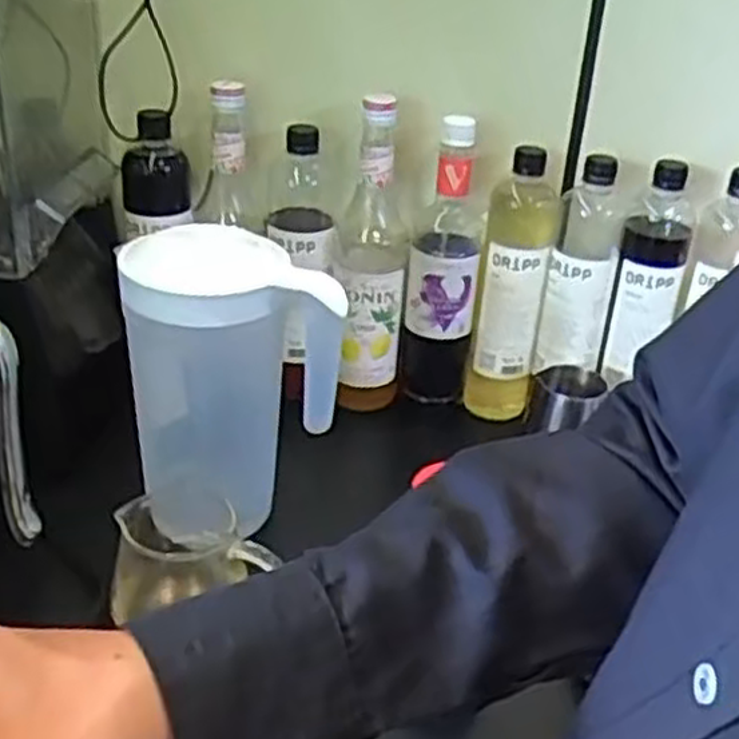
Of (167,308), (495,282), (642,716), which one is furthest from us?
(495,282)

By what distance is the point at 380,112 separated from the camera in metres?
0.83

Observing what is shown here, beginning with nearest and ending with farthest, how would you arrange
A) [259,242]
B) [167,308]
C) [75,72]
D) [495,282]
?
[167,308], [259,242], [75,72], [495,282]

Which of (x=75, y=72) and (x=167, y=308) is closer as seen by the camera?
(x=167, y=308)

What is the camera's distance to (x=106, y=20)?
774 mm

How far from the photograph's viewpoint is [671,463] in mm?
379

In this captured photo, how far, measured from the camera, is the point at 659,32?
2.839 ft

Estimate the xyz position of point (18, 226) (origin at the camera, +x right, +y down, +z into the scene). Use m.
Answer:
(-0.272, -0.111, 0.739)

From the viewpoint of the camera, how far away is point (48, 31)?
770mm

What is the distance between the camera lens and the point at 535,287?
0.91 m

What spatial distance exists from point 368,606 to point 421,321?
1.997ft

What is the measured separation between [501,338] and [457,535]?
1.957 feet

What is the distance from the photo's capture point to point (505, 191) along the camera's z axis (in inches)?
34.91

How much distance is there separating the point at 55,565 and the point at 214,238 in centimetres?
28.4

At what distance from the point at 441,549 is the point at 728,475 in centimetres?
10.5

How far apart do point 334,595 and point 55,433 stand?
2.098 ft

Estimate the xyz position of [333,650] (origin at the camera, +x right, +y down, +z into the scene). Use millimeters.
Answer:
(-12, 95, 317)

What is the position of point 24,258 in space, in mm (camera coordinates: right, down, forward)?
(-274, -88, 758)

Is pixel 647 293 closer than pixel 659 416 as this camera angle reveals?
No

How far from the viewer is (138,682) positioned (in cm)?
28.7

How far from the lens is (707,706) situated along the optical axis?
0.28m

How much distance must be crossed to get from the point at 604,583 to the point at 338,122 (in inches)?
26.33

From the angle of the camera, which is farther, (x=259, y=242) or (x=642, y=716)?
(x=259, y=242)
